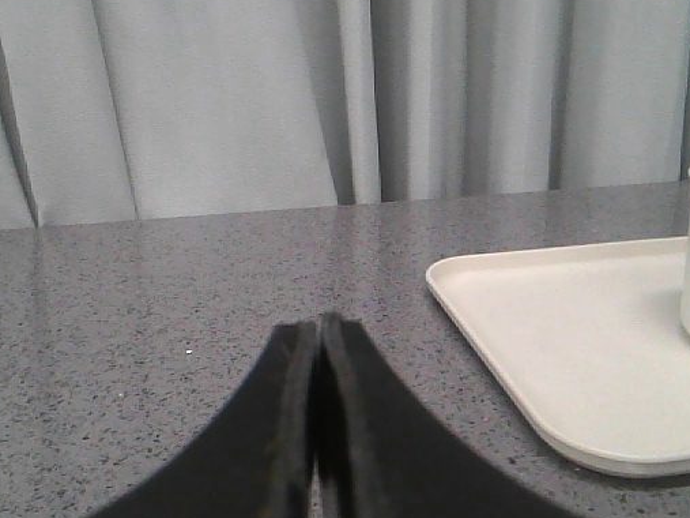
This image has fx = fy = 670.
**Question:** is the spot at column 569, row 408 closer than 180 millimetres to the camera
**Answer:** no

**Question:** Out of the spot at column 330, row 491 and the spot at column 140, row 366, which one is the farther away?
**Answer:** the spot at column 140, row 366

**Question:** Check whether the spot at column 426, row 89 lies at a greater depth than the spot at column 283, row 408.
**Answer:** yes

**Question:** Could you estimate how far the spot at column 408, row 252 is from the camera? Report lengths in millimeters. Roughly is fine. Don't use digits.
**Answer:** five hundred seven millimetres

